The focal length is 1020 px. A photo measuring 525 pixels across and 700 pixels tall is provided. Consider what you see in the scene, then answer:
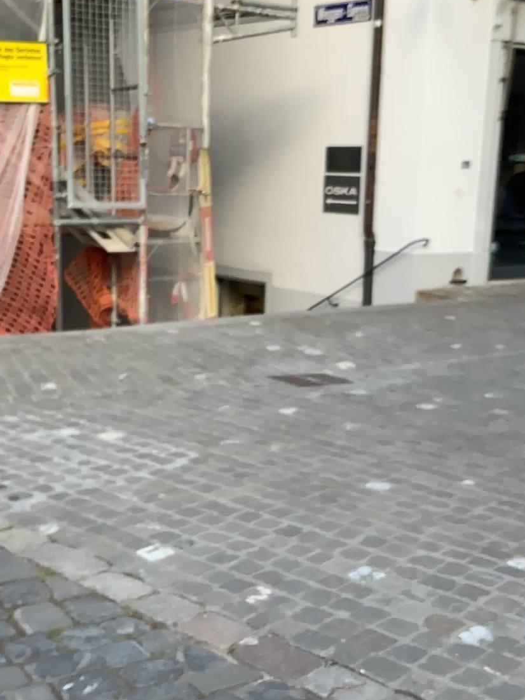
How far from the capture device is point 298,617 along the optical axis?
9.26 feet

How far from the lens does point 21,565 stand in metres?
3.15

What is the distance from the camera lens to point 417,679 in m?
2.48

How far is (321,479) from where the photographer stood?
4057mm

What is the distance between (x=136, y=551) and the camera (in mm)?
3291

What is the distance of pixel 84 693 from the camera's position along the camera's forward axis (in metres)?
2.40

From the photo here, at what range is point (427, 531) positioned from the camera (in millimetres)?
3475

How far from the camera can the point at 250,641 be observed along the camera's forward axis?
2683mm
